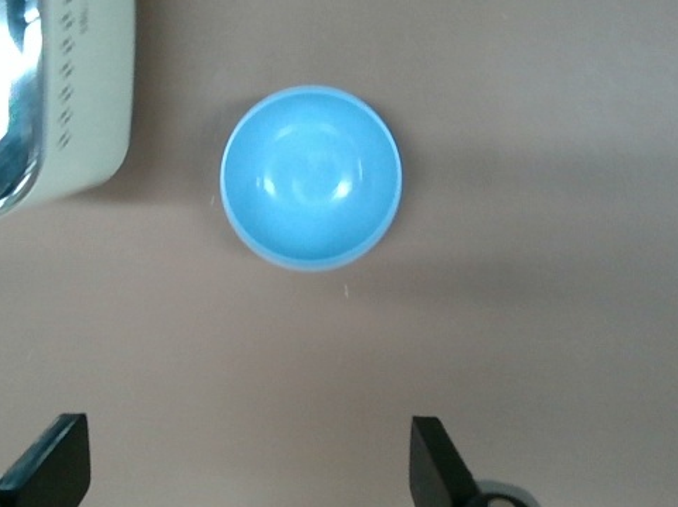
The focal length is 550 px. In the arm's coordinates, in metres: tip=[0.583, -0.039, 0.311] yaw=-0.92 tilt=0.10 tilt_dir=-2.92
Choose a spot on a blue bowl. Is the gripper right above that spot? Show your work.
Blue bowl: pixel (312, 162)
Where the gripper would land: (284, 261)
Offset right in the picture ≈ 0.023 m
Offset up in the picture ≈ 0.077 m
Picture right, in the arm's axes = (cos(yaw), sin(yaw)) = (cos(-0.92), sin(-0.92)) = (0.606, -0.796)
Picture up, in the arm's axes = (-sin(yaw), cos(yaw)) = (0.796, 0.606)
Move = offset right * picture right + offset up * picture up = 0.023 * (0.606, -0.796) + 0.077 * (0.796, 0.606) = (0.075, 0.028) m
Target = tip + move = (0.583, -0.039) + (0.075, 0.028) = (0.658, -0.011) m
Distance to move = sqrt(0.075^2 + 0.028^2) = 0.080 m
Lined up (within 0.02 m)? 0.080 >= 0.02, so no
